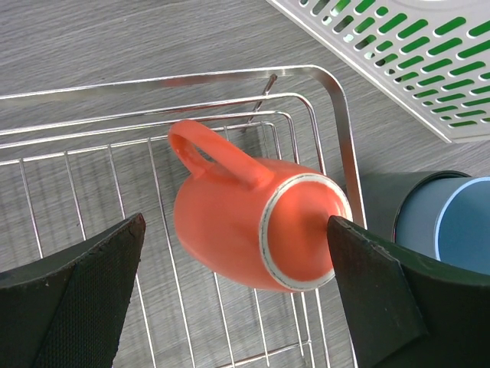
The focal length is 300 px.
Prompt: L/R offset to the orange round mug at pixel (250, 216) from the tips? Use a full sentence.
Response: The lateral shift required before the jaws line up with the orange round mug at pixel (250, 216) is 0.006 m right.

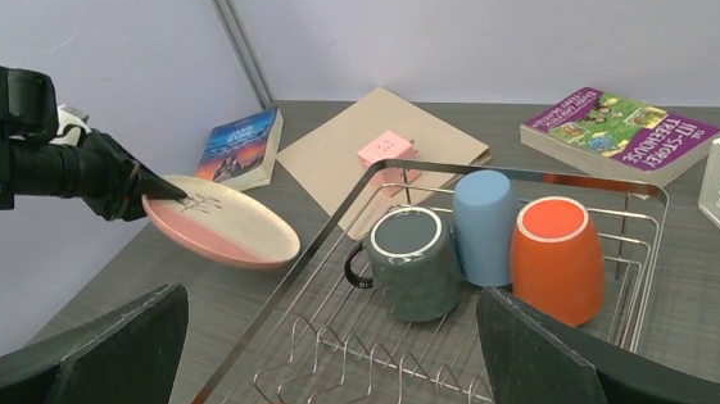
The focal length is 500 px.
Prompt: L/R offset to the orange mug at pixel (556, 240) from the tips? Use a full sentence.
Response: The lateral shift required before the jaws line up with the orange mug at pixel (556, 240) is 0.178 m right.

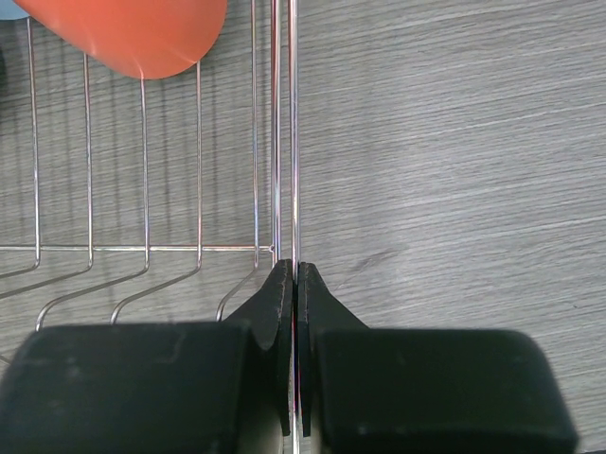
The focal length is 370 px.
Prompt: L/R offset to the orange mug at pixel (144, 38) from the tips? Use a full sentence.
Response: The lateral shift required before the jaws line up with the orange mug at pixel (144, 38) is 0.068 m left.

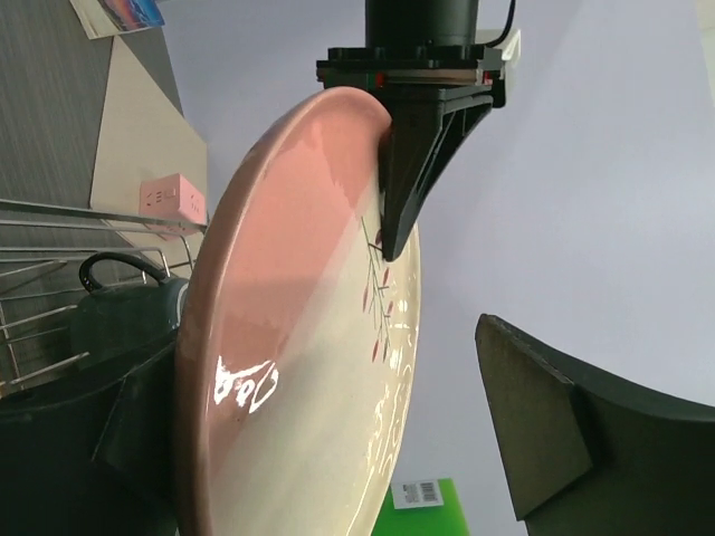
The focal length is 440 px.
Prompt: L/R offset to the plate at pixel (296, 348) from the tips? Use a full sentence.
Response: The lateral shift required before the jaws line up with the plate at pixel (296, 348) is 0.017 m left.

